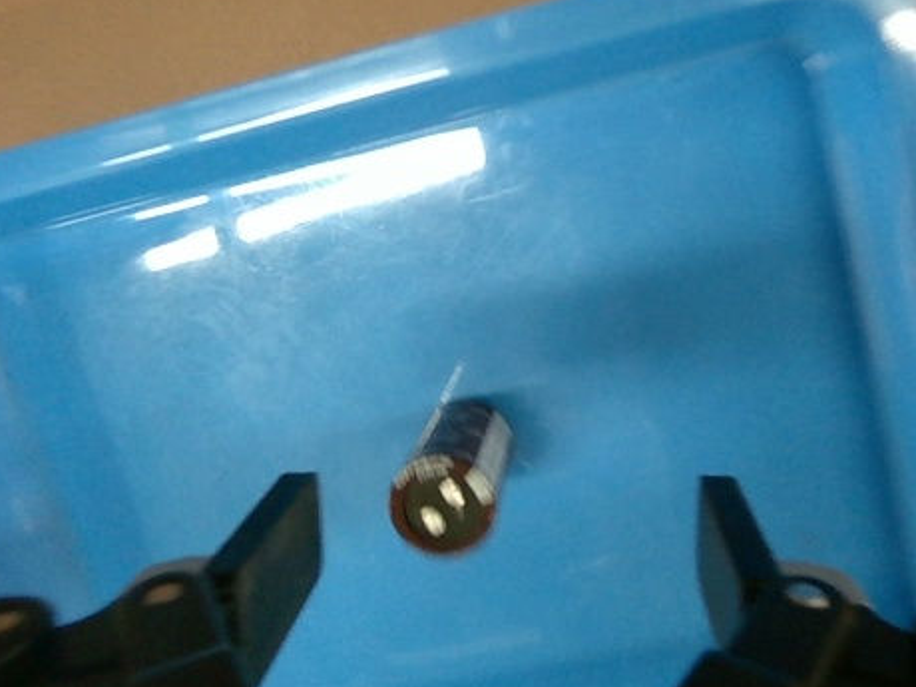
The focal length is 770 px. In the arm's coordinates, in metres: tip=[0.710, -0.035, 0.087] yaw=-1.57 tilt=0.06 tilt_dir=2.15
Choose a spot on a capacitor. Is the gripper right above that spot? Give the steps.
Capacitor: at (451, 472)
Spot straight below the gripper: (537, 395)
Gap right in the image ≈ -0.020 m
Gap up in the image ≈ -0.005 m
Image right, in the arm's axes = (cos(yaw), sin(yaw)) = (cos(-1.57), sin(-1.57)) = (0.001, -1.000)
Image up, in the arm's axes = (-sin(yaw), cos(yaw)) = (1.000, 0.001)
Move = gap right * image right + gap up * image up = -0.020 * (0.001, -1.000) + (-0.005) * (1.000, 0.001) = (-0.005, 0.020) m
Target = tip + move = (0.710, -0.035) + (-0.005, 0.020) = (0.705, -0.015) m
Length of the move = sqrt((-0.005)^2 + 0.020^2) = 0.021 m
Lined up (within 0.02 m)? 0.021 >= 0.02, so no
